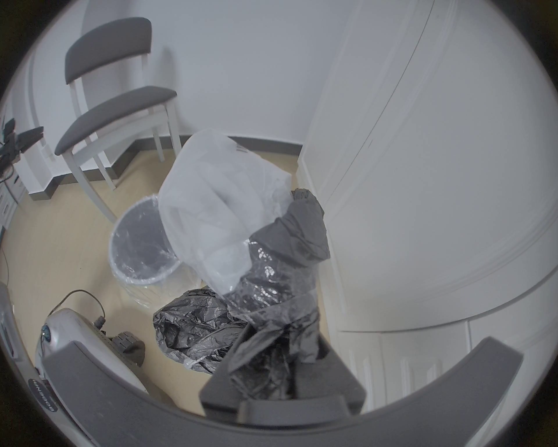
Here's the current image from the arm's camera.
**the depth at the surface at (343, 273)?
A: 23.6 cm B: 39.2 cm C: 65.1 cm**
B: 39.2 cm

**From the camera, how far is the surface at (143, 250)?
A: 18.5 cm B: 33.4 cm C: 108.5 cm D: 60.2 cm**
B: 33.4 cm

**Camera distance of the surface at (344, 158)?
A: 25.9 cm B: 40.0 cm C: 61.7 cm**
B: 40.0 cm

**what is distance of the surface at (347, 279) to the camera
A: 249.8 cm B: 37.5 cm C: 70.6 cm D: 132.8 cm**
B: 37.5 cm

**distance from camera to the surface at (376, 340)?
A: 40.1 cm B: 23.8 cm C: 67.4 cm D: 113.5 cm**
B: 23.8 cm

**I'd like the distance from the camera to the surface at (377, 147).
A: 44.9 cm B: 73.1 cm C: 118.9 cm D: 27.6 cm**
D: 27.6 cm

